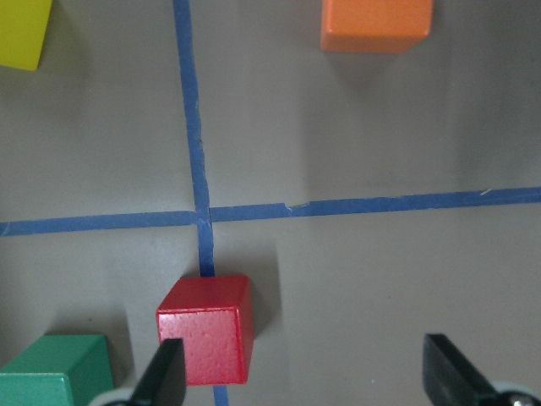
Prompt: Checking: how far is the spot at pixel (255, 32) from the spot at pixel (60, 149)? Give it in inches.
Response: 5.8in

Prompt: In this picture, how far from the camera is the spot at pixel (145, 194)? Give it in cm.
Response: 26.0cm

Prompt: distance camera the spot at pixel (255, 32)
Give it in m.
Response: 0.237m

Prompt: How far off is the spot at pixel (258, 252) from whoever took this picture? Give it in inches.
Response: 10.4in

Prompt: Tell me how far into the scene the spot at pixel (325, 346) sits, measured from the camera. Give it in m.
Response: 0.274m

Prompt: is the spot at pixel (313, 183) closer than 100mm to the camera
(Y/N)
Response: N

